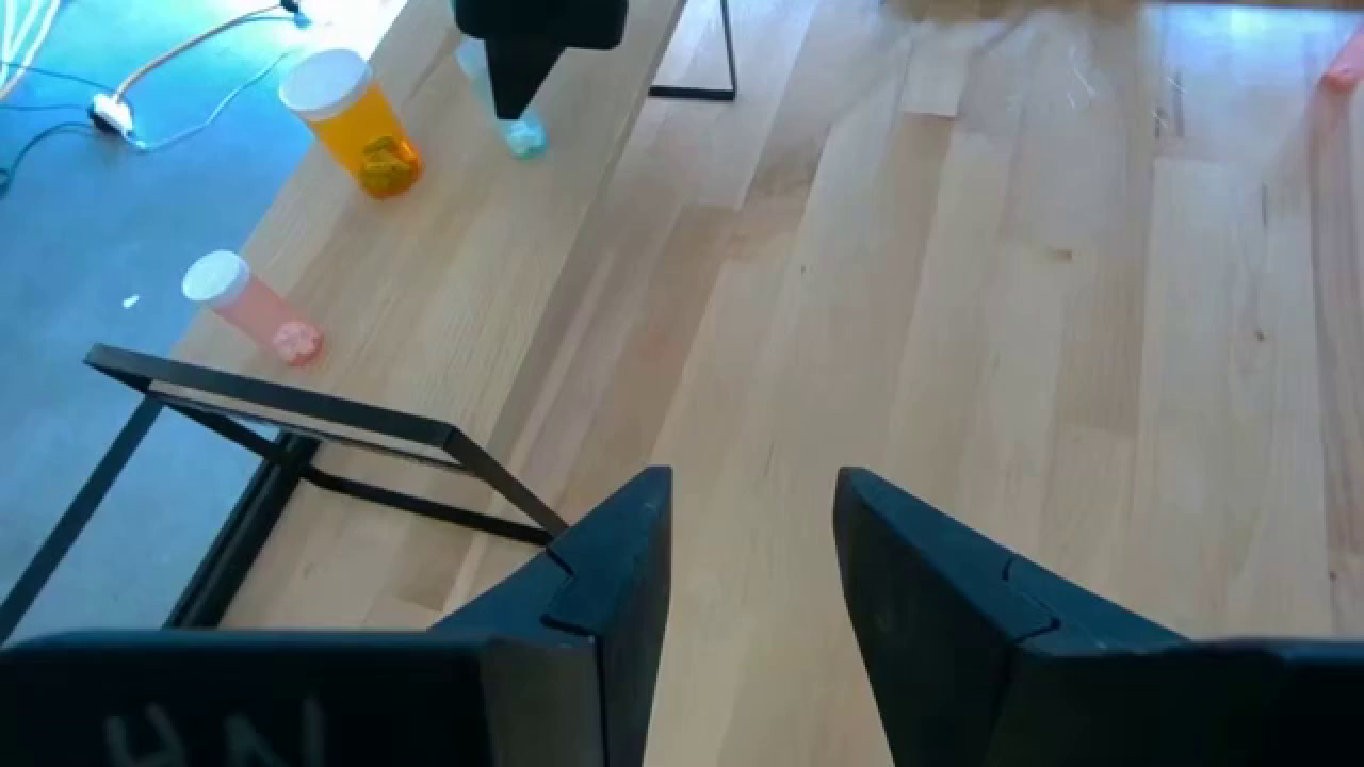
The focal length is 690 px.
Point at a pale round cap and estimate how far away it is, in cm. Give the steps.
Position in the image: (325, 84)
Opposite edges: (296, 112), (355, 53)
Size in pixels = sqrt((355 - 296)^2 + (112 - 53)^2) = 83 px
Actual size ≈ 4.3 cm
Distance from the camera = focal length * actual size / size in pixels = 690 * 4.3 / 83 = 35.7 cm
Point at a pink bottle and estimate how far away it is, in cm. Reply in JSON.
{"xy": [220, 286], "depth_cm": 29.1}
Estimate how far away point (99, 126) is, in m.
2.012
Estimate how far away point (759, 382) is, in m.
0.463
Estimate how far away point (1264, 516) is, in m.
0.372
